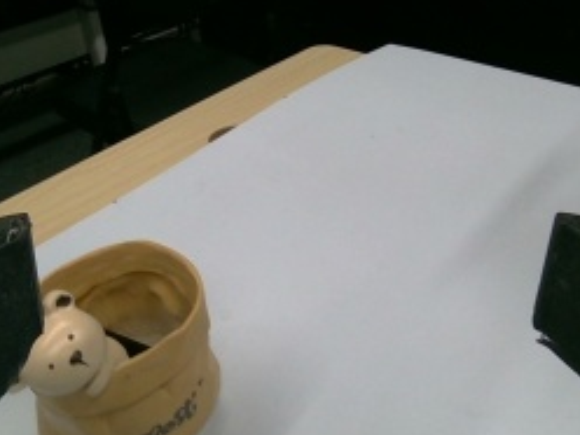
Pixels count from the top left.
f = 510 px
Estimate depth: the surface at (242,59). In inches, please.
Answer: 43.4 inches or so.
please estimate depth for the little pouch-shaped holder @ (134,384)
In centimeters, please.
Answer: The depth is 18.0 centimeters.
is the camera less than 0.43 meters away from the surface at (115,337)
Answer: Yes.
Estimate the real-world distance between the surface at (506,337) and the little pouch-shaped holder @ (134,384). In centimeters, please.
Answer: roughly 20.1 centimeters
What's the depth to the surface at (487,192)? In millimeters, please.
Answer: Depth: 383 millimeters.
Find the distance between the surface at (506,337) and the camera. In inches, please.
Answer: 11.1 inches or so.
